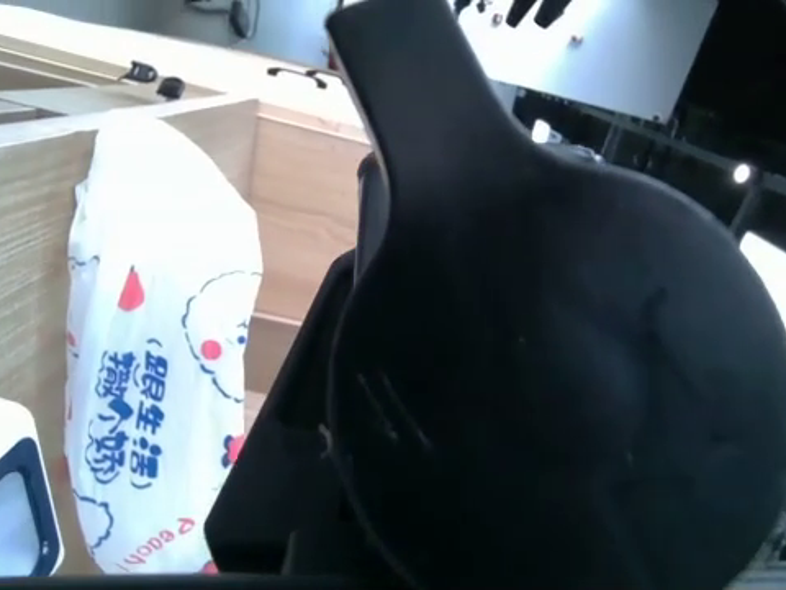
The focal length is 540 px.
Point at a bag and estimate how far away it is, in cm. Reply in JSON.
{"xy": [164, 377], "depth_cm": 35.9}
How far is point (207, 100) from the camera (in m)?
0.577
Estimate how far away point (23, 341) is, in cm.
33.0
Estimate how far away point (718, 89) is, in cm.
361.0
